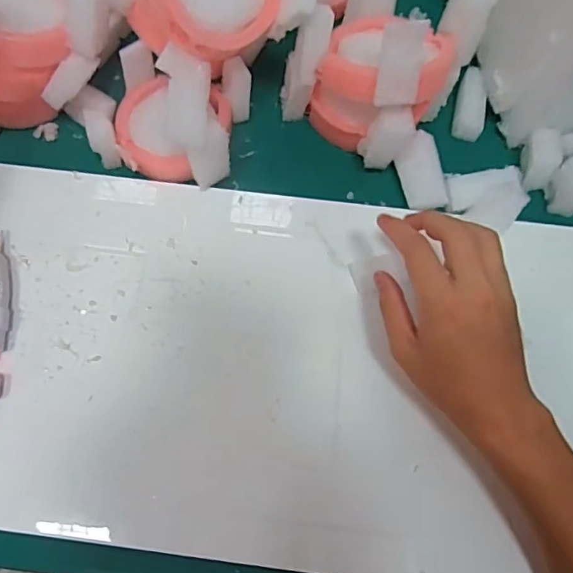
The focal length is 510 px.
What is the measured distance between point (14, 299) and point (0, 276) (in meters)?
0.024

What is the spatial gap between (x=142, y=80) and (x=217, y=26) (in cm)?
9.8

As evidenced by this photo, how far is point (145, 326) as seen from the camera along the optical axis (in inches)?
15.88

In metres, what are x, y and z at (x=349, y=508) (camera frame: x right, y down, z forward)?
(0.045, 0.165, 0.377)

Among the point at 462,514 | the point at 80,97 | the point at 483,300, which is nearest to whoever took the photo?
the point at 483,300

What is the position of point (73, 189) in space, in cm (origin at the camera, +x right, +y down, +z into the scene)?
(-19.0, -8.6, 43.6)

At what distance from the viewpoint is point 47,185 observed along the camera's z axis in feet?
1.425

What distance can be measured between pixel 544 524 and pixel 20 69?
1.649ft

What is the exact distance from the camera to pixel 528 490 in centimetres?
33.7

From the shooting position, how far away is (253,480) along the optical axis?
1.224ft

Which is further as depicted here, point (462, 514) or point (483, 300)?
point (462, 514)

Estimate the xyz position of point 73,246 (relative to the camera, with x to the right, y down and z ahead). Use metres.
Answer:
(-0.182, -0.034, 0.416)

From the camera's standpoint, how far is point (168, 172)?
0.442 meters

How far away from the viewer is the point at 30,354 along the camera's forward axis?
383mm

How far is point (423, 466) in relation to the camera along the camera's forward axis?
0.394 meters

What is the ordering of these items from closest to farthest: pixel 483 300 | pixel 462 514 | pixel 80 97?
pixel 483 300, pixel 462 514, pixel 80 97

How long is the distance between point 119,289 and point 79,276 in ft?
0.119

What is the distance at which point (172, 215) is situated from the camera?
44.1 centimetres

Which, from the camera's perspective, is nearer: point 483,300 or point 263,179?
point 483,300

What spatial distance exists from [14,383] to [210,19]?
31.5 centimetres

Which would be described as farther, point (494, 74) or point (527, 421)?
point (494, 74)

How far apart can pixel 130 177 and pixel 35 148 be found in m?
0.102

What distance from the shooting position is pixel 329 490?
14.92 inches
